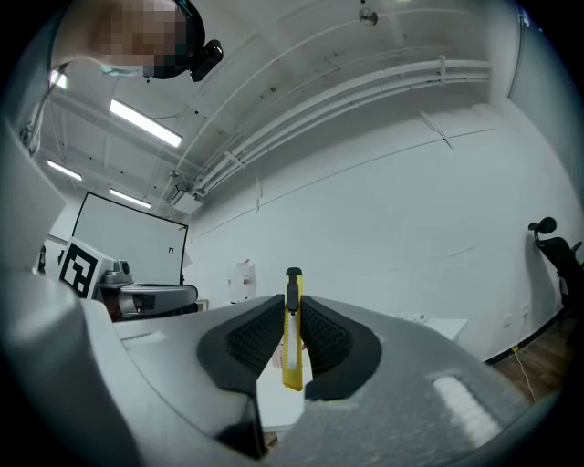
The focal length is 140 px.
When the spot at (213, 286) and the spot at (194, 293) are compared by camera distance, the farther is the spot at (213, 286).
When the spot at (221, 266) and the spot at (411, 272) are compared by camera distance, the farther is the spot at (221, 266).
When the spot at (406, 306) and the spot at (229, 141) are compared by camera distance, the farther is the spot at (229, 141).
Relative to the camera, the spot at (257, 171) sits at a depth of 2.2 metres.
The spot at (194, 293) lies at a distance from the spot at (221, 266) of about 2.2 metres.
